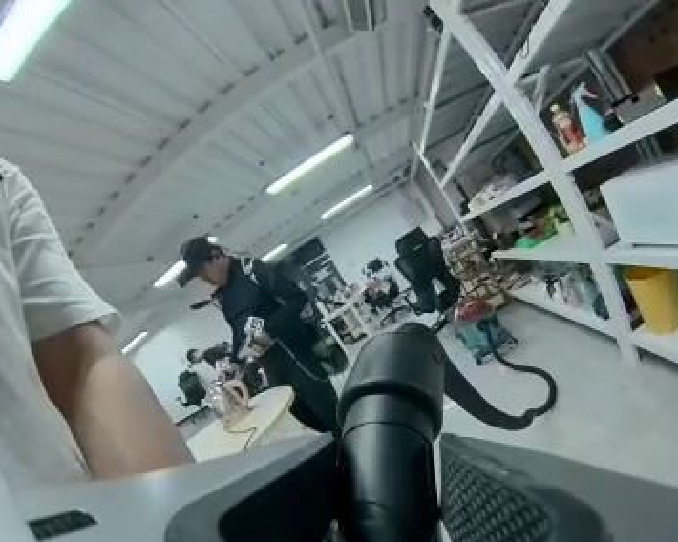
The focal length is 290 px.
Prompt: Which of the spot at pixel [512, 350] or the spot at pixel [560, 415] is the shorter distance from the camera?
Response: The spot at pixel [560, 415]

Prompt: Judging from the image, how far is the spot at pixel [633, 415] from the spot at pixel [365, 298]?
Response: Around 193.5 in

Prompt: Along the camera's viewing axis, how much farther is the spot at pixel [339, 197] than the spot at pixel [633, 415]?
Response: Around 197.3 in

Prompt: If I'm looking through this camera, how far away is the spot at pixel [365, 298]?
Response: Around 219.7 in

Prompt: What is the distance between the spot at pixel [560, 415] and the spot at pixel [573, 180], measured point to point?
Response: Around 43.4 in

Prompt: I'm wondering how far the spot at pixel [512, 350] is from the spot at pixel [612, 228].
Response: Around 46.9 in

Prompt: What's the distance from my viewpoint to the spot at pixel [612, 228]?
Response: Around 36.6 in

